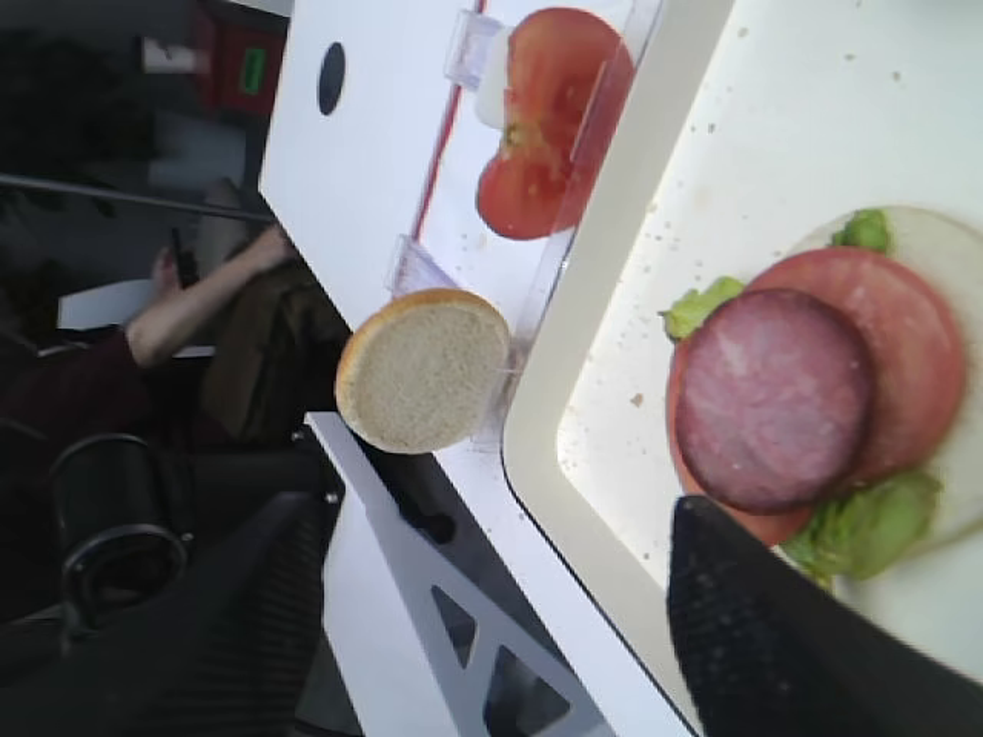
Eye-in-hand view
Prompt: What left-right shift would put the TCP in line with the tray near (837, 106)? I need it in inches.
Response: right: 4.2

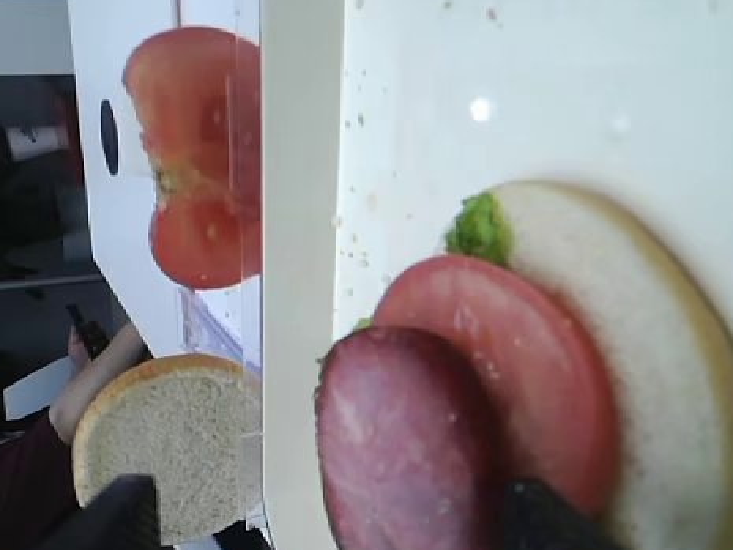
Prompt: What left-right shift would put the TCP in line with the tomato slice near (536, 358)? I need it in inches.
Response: right: 1.5

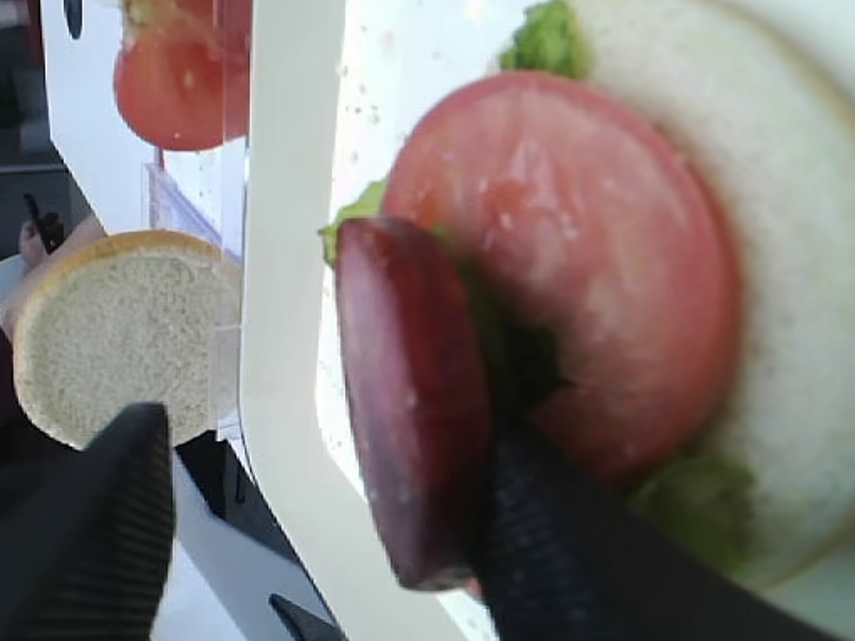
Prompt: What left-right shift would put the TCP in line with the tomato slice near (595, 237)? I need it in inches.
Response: right: 1.5

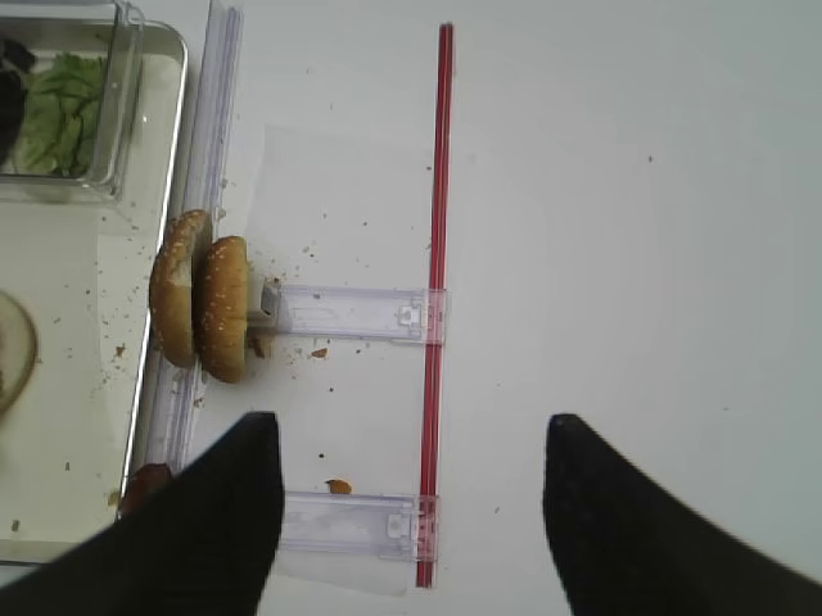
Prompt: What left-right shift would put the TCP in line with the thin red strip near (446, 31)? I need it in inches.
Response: right: 1.1

